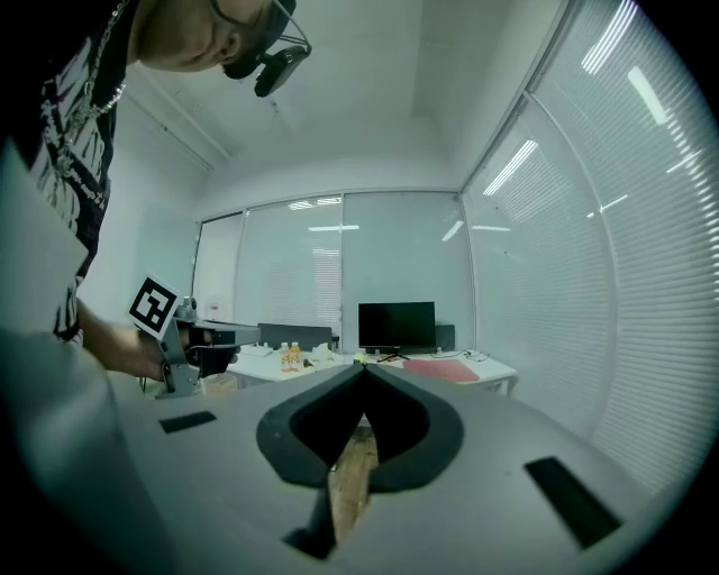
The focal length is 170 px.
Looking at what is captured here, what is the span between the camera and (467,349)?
1.38 metres

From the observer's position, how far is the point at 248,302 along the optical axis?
167.8cm

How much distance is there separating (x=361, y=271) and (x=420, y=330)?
0.75 meters

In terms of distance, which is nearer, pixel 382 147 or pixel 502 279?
pixel 502 279

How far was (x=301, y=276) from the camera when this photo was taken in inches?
64.64

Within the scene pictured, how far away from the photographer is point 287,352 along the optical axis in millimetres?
1065

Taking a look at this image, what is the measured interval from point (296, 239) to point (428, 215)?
4.575 ft

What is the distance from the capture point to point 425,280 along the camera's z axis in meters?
1.51

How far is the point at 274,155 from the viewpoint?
188.7 centimetres

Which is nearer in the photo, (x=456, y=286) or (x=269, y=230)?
(x=456, y=286)

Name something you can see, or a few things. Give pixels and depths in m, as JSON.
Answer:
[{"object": "white counter", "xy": [499, 374], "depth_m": 0.811}, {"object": "dark monitor", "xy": [397, 327], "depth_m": 1.319}]

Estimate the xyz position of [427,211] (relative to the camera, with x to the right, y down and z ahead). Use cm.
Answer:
(66.5, -74.2, 158.6)

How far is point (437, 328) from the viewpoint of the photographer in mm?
1403

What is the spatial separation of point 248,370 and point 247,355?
350 mm

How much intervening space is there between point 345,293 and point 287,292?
0.61m

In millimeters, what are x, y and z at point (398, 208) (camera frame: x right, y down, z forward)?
(369, -778, 1624)

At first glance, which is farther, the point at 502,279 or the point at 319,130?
the point at 319,130

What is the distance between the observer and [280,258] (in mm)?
1694
